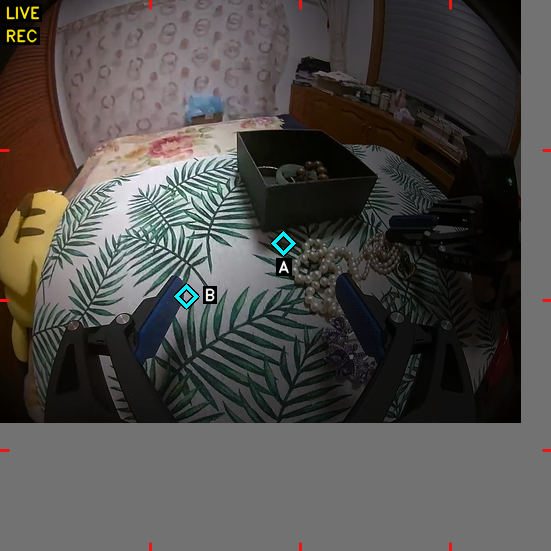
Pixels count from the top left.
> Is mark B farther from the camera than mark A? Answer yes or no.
No.
